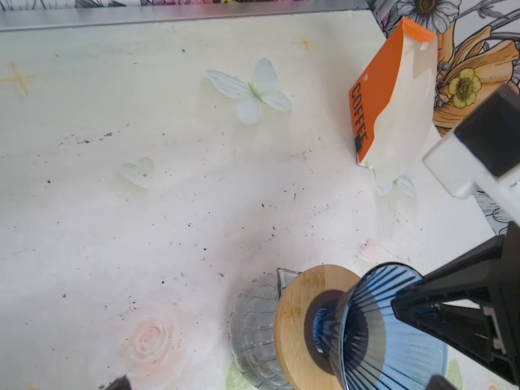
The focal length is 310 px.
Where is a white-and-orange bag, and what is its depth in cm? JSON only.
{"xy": [393, 104], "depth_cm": 39.8}
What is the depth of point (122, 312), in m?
0.281
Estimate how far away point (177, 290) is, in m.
0.306
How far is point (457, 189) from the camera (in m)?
0.160
